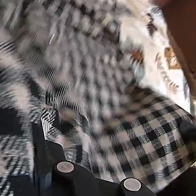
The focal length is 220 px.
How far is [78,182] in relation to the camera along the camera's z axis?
0.08 m

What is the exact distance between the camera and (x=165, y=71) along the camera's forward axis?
70.6cm

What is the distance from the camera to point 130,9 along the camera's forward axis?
0.70 meters

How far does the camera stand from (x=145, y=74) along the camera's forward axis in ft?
1.75

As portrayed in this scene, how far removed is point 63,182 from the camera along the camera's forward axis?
0.260 feet

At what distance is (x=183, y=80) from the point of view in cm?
82.1

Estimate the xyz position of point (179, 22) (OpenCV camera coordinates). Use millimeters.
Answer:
(441, -353, 1005)

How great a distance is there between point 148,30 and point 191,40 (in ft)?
1.15

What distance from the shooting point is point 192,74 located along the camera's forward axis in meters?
0.91

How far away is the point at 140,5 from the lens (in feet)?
2.65

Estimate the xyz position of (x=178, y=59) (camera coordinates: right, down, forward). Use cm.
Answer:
(35.6, -14.9, 88.1)

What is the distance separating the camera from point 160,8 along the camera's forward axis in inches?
41.31

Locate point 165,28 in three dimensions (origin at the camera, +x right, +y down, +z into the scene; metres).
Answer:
(0.299, -0.272, 0.850)
